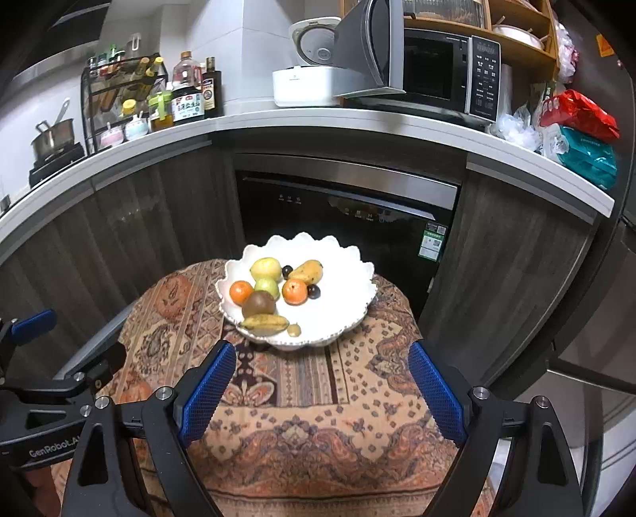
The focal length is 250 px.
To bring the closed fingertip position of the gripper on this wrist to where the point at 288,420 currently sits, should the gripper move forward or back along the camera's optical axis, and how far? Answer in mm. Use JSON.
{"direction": "forward", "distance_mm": 165}

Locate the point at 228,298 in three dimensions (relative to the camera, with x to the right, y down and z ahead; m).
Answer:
(-0.165, 0.044, 0.416)

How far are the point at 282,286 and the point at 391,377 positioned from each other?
0.908 feet

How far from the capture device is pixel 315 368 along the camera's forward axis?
36.2cm

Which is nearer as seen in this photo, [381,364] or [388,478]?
[388,478]

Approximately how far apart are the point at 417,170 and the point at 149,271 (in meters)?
0.69

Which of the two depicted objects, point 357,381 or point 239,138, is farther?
point 239,138

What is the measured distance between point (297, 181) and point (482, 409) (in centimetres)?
59.6

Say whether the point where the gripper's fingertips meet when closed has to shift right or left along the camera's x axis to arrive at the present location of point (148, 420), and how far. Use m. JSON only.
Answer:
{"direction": "left", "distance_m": 0.057}

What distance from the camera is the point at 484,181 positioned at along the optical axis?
0.36m

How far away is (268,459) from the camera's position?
0.801 ft

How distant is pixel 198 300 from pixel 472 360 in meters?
0.75

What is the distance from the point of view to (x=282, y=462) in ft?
0.80

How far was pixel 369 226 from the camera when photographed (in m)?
0.54

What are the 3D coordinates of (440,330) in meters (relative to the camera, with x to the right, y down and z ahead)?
(0.325, 0.156, 0.606)

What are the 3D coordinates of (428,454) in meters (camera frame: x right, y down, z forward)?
(0.143, 0.241, 0.239)

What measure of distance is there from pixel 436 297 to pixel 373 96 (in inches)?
22.88

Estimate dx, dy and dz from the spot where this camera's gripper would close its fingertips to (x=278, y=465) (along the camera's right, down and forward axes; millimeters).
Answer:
(-56, 207, 109)

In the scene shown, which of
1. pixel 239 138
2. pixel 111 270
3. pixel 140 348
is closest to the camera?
pixel 140 348

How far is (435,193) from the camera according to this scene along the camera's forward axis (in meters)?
0.42

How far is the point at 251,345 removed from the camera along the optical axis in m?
0.39

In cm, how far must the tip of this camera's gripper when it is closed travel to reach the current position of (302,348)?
27.8

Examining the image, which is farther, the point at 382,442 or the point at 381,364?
the point at 381,364

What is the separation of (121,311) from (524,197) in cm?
95.6

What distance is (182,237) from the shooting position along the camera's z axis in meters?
0.62

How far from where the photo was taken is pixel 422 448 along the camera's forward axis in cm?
24.8

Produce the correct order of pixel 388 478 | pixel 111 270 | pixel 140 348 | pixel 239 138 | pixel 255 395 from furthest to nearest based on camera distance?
pixel 239 138
pixel 111 270
pixel 140 348
pixel 255 395
pixel 388 478
